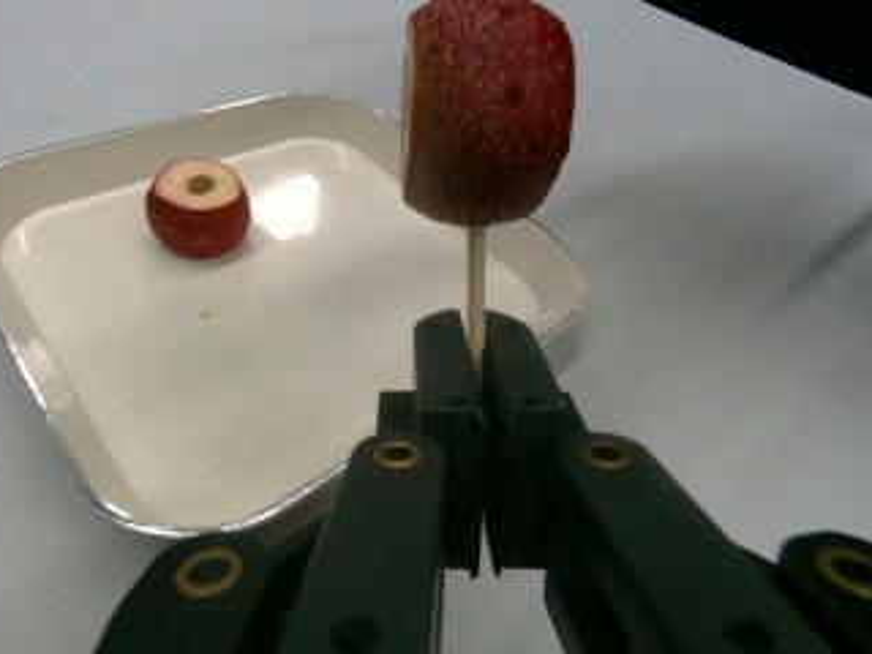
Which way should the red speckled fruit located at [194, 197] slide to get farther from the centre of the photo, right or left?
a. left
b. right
a
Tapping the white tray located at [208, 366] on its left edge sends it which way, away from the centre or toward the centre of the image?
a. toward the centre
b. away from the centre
a
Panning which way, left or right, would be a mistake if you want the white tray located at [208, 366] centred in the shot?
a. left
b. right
b
